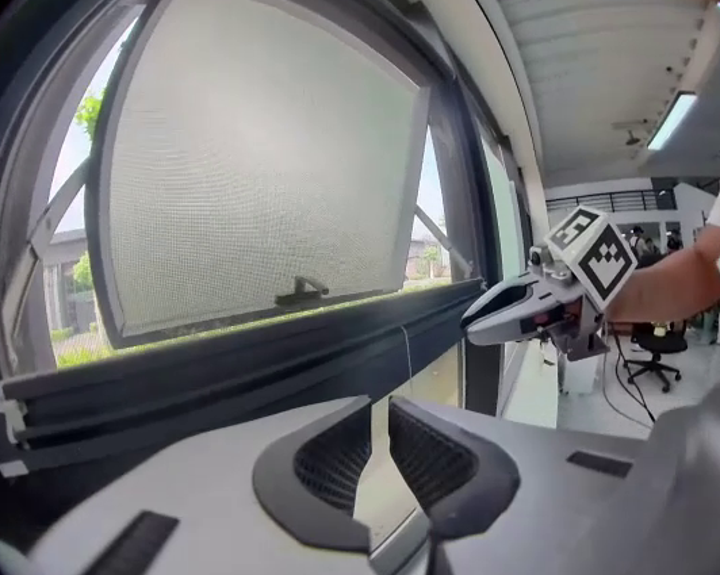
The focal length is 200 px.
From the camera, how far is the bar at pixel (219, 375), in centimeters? 12.4
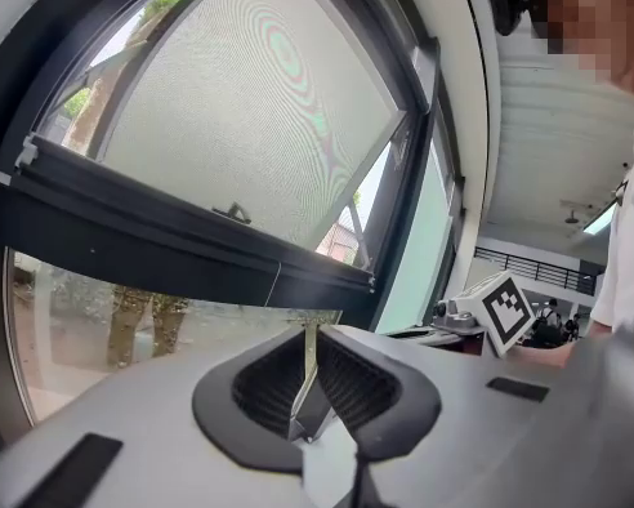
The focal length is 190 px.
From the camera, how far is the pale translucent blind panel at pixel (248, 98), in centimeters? 40.2
